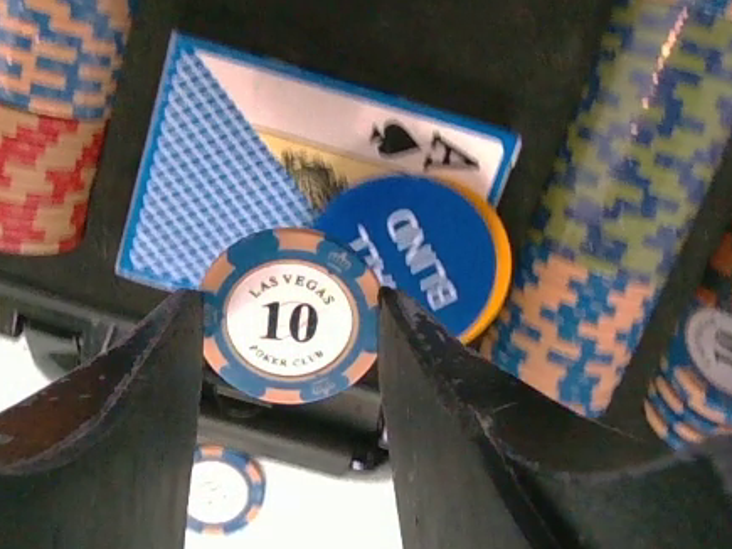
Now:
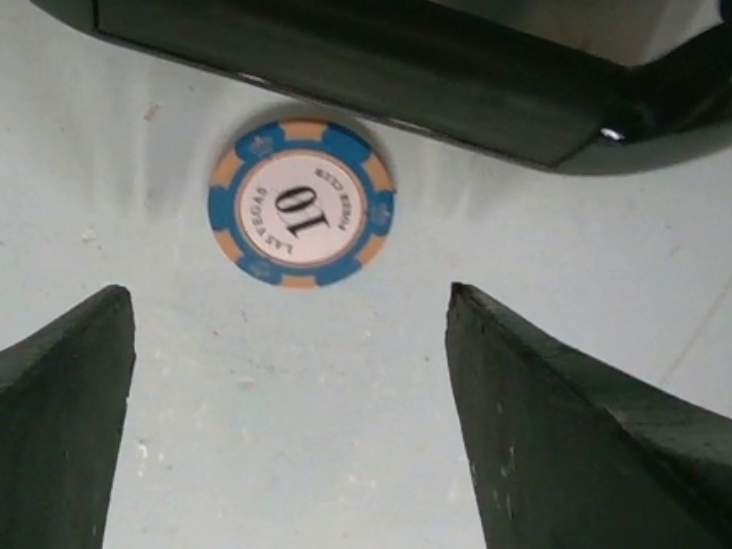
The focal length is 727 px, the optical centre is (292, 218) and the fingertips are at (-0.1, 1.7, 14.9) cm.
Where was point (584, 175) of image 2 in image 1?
[356, 479]
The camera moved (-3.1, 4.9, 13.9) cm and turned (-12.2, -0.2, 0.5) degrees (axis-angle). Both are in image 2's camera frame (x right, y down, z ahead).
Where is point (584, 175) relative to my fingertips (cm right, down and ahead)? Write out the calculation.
Same point in image 1: (356, 479)
Lens distortion: small
Without the rotation = (356, 479) rotated by (12.2, 0.2, -0.5) degrees = (357, 314)
Shift in x = 357 − 584 = -227 px
Pixels from centre = 357 − 292 = 65 px
Depth = (focal length × move right − pixels from centre × move ahead) ÷ shift = (727 × (-3.1) − 65 × 13.9) ÷ (-227) = (-2253.7 − 903.5) ÷ (-227) = -3157.2 ÷ (-227) = 13.9 cm
Right of the camera = (x − centre x) × depth ÷ focal length = (584 − 292) × 13.9 ÷ 727 = 5.6 cm
Down from the camera = (y − centre y) × depth ÷ focal length = (175 − 218) × 13.9 ÷ 727 = -0.8 cm
Offset = (right, down, depth) − fingertips = (5.6, -0.8, 13.9) − (-0.1, 1.7, 14.9) = (5.7, -2.5, -1.0) cm
Between the fingers? no
